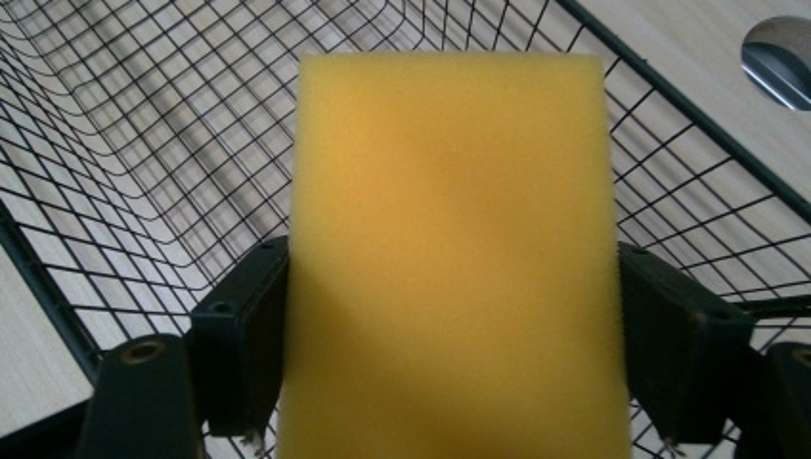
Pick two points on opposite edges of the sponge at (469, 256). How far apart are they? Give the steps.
Physical size ≈ 6.2 cm
Opposite edges: (291, 256), (614, 256)
Apparent size = 614 - 291 = 323 px
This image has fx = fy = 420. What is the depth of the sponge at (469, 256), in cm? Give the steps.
Distance = focal length · physical size / apparent size = 420 · 6.2 / 323 = 8.1 cm
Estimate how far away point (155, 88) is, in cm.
19.5
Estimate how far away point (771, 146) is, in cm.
18.3
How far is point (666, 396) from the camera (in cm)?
6.7
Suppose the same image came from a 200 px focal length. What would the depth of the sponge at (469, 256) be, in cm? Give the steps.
Distance = focal length · physical size / apparent size = 200 · 6.2 / 323 = 3.8 cm
